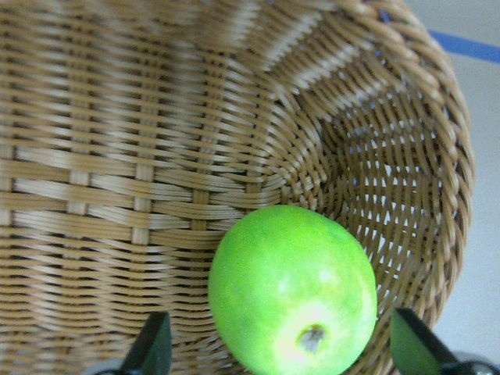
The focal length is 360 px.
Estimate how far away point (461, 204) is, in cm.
17.1
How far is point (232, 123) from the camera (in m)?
0.196
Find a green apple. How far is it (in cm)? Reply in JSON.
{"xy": [292, 288], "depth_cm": 15.4}
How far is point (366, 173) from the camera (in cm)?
20.8
